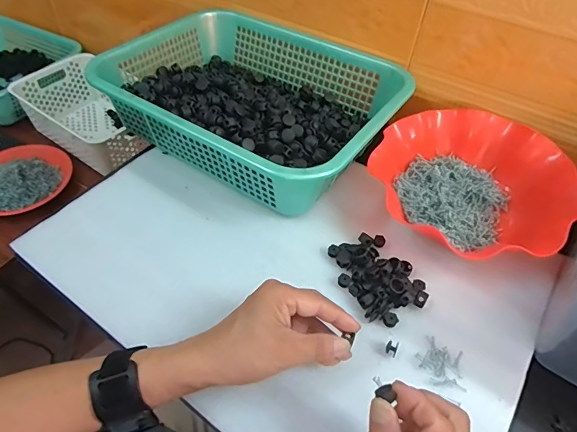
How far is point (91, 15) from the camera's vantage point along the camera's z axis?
1.255 metres

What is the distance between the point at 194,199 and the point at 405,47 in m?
0.361

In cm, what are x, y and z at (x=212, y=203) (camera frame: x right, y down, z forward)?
(-9.9, -1.7, 53.4)

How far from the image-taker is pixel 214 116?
50.3 cm

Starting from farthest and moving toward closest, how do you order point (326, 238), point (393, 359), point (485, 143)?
point (485, 143) > point (326, 238) > point (393, 359)

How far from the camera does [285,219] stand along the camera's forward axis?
0.516 metres

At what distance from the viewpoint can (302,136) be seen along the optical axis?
51.3 cm

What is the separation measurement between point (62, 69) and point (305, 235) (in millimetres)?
805

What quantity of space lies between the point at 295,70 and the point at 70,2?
3.196 ft

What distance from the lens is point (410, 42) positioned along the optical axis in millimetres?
576

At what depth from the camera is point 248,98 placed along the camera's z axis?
21.69 inches

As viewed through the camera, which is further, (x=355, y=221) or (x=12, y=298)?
(x=12, y=298)

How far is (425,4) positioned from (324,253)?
345mm

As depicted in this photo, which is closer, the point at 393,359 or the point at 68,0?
the point at 393,359

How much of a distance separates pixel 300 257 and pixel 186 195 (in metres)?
0.174

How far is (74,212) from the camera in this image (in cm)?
51.1

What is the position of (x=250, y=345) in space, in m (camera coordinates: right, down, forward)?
(-0.031, 0.104, 0.336)

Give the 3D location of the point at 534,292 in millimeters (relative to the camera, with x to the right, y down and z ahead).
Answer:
(260, 81, 456)

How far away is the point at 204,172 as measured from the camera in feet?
1.851

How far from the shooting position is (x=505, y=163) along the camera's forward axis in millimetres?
549

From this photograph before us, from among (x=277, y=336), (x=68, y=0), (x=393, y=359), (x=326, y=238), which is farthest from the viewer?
(x=68, y=0)

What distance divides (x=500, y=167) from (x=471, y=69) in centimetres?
13.4

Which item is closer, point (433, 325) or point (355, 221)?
point (433, 325)
